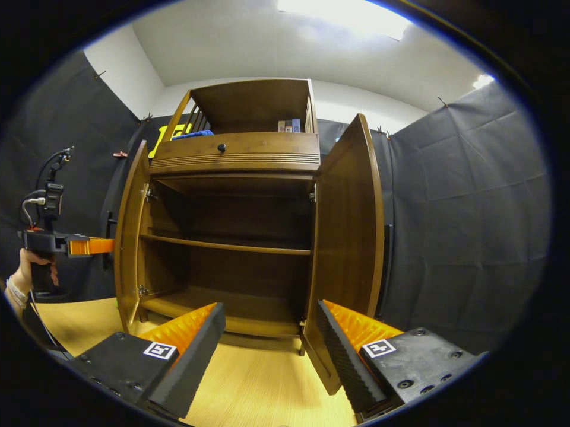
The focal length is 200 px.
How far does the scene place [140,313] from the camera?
423 millimetres

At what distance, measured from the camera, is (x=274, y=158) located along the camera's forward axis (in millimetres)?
527

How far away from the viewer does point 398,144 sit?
1172 mm

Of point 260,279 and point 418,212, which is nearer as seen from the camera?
point 260,279

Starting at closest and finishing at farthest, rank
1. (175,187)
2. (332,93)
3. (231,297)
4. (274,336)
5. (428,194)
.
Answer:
(274,336) → (175,187) → (231,297) → (428,194) → (332,93)

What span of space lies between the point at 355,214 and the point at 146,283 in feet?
2.28

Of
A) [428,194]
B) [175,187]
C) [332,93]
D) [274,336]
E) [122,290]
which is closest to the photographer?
[122,290]

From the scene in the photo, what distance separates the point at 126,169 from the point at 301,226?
48.05 inches

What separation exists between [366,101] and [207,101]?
214.6 centimetres

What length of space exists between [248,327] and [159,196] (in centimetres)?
61.5

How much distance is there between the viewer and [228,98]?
2.652 ft

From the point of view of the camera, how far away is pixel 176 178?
1.753 ft

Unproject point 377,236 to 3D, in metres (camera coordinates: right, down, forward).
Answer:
(0.106, 0.030, 0.199)

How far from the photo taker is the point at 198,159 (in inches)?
20.95

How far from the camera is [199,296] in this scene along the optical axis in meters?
0.70

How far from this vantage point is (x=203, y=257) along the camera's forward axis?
84.0 cm

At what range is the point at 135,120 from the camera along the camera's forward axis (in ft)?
3.23

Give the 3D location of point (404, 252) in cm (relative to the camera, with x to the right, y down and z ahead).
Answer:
(74.2, 26.7, 99.1)

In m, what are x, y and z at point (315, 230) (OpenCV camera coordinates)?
(0.078, 0.050, 0.478)

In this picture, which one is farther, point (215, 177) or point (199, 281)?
point (199, 281)

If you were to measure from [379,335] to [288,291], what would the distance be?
0.82 metres

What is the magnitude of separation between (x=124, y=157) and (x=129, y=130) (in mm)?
272

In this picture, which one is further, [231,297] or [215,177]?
[231,297]
